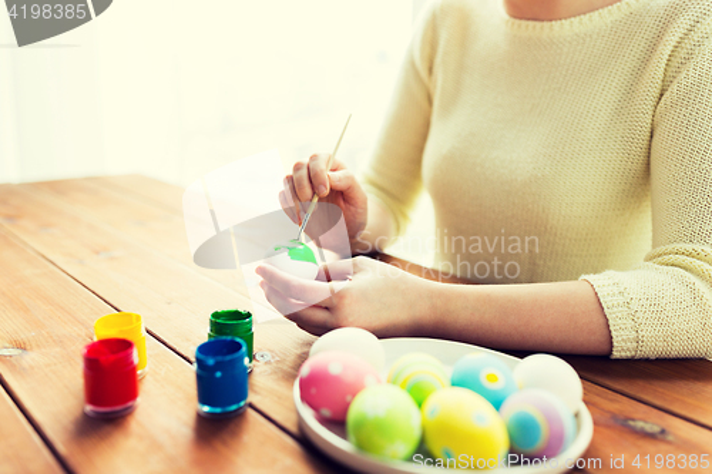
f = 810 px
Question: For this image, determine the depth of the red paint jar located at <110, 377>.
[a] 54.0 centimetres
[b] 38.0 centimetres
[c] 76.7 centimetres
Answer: [a]

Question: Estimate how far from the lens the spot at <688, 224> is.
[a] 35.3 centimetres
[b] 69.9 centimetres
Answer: [b]

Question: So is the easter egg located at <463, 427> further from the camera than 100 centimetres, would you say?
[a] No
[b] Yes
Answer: [a]

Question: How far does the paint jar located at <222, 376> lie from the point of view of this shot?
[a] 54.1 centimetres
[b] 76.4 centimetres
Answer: [a]

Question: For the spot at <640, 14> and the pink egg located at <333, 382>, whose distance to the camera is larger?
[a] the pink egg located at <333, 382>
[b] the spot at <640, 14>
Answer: [b]

